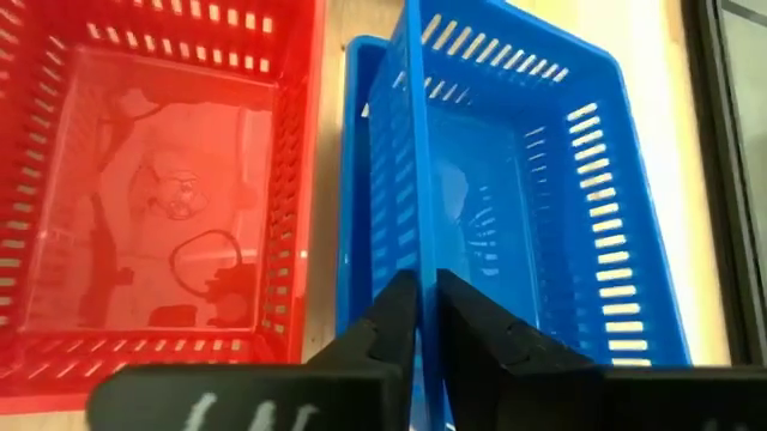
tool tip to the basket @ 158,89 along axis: 87 mm.
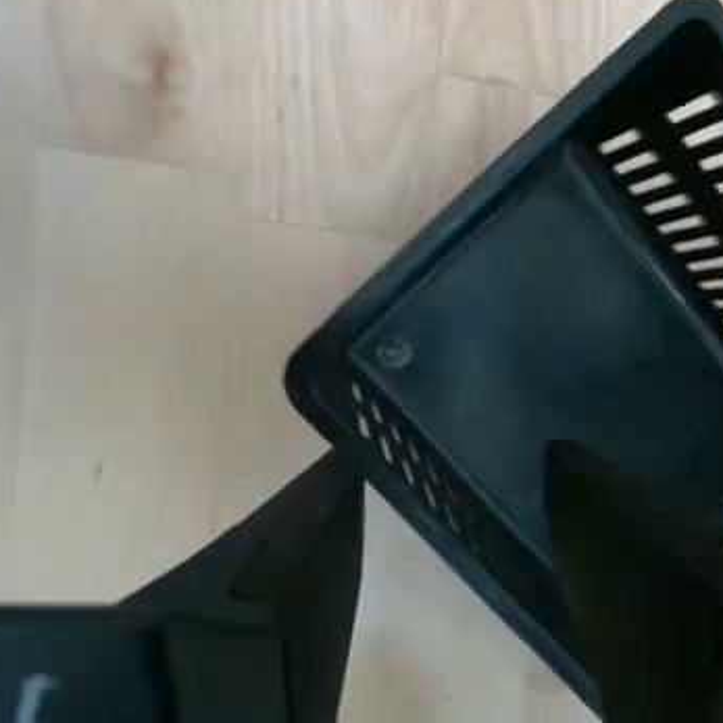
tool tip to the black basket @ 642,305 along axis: 86 mm.
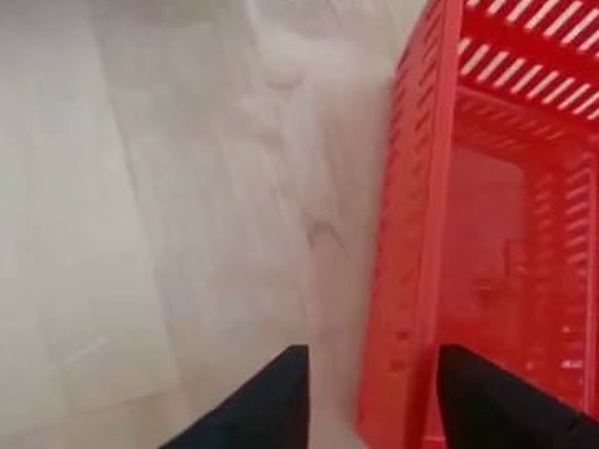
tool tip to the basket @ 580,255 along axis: 84 mm.
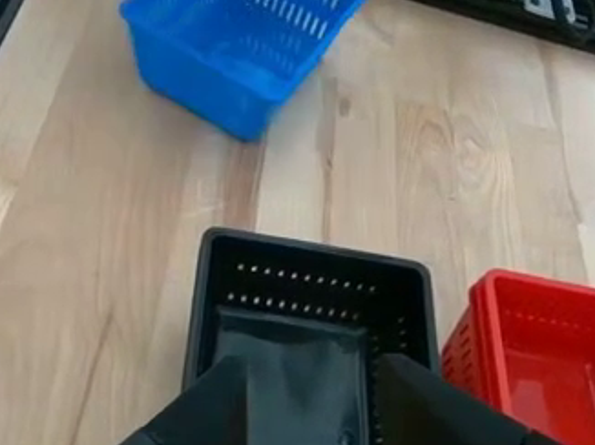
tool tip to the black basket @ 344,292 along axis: 188 mm.
